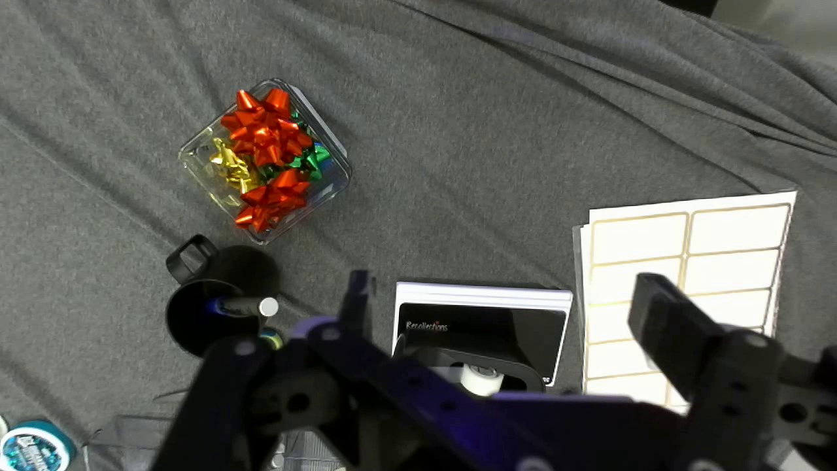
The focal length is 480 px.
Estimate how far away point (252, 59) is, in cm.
44.5
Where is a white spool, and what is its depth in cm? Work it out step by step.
Pixel: (480, 378)
Edges: (461, 378), (501, 384)
Size in pixels = sqrt((501 - 461)**2 + (384 - 378)**2) = 40 px
Actual size ~ 4.1 cm
Distance from the camera = focal length * actual size / size in pixels = 480 * 4.1 / 40 = 49.2 cm
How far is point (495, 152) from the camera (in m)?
0.485
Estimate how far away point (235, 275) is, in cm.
43.6
